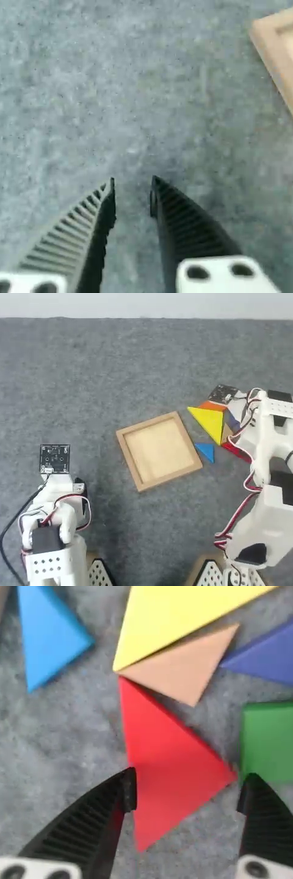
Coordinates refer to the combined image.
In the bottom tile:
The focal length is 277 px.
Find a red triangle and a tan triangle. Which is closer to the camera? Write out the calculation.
Red triangle: at (168, 768), depth ≈ 14.3 cm
Tan triangle: at (184, 668), depth ≈ 12.0 cm
Comparison: 12.0 < 14.3
Closer: tan triangle
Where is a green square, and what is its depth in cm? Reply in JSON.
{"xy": [287, 741], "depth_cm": 13.2}
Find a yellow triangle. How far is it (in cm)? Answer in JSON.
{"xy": [181, 610], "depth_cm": 11.0}
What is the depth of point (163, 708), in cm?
13.4
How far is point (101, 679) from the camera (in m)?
0.126
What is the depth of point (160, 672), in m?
0.121
